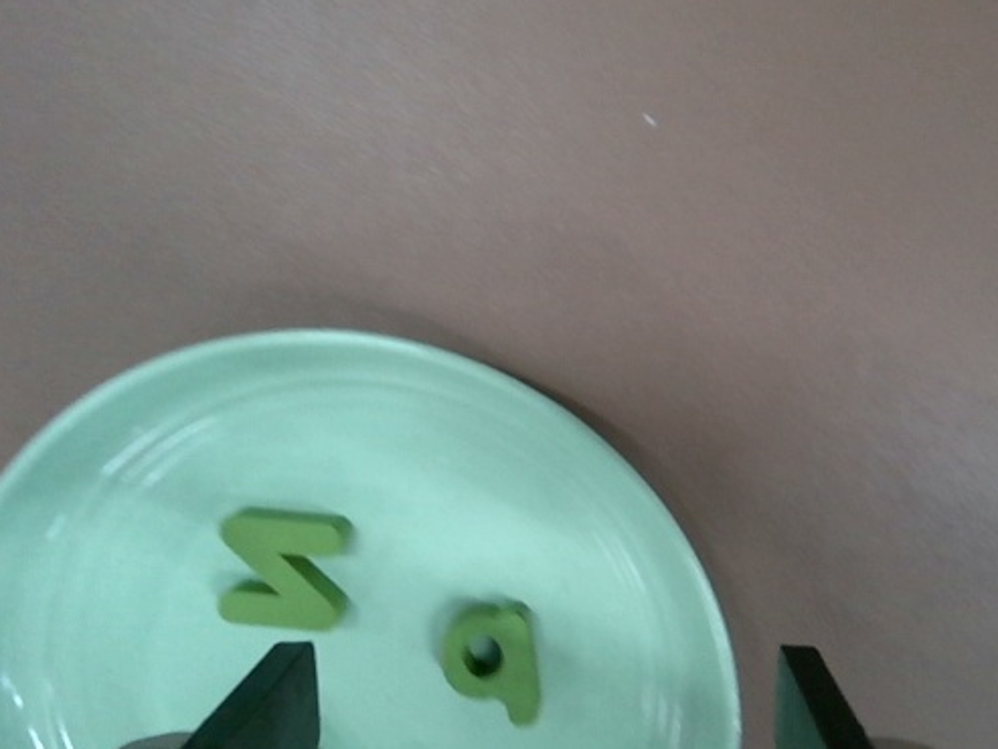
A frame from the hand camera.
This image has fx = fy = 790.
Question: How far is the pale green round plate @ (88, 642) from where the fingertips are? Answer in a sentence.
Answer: I estimate 5 inches.

